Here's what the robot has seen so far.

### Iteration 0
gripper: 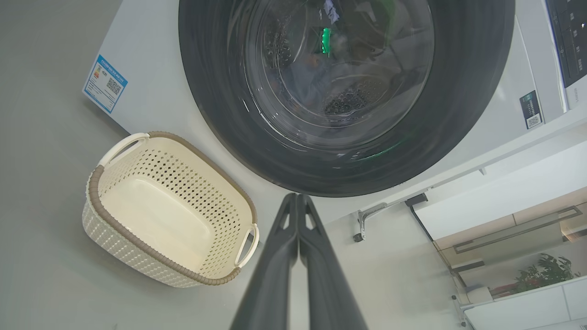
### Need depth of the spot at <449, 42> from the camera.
It's roughly 12 inches from the lens.


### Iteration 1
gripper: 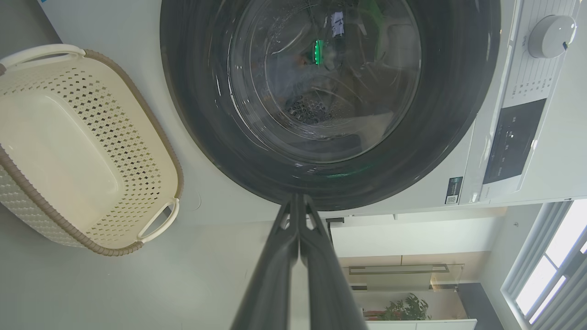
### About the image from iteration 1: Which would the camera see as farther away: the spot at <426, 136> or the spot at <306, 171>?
It's the spot at <306, 171>.

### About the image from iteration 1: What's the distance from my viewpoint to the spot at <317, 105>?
Approximately 15 inches.

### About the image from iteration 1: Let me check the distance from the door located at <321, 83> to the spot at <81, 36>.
~15 inches

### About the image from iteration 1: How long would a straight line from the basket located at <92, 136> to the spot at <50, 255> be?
I'd say 8 inches.

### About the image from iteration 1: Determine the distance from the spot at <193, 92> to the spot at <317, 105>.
I get 8 inches.

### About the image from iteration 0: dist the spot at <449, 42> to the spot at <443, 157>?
Roughly 6 inches in a straight line.

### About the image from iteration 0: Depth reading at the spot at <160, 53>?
Roughly 14 inches.

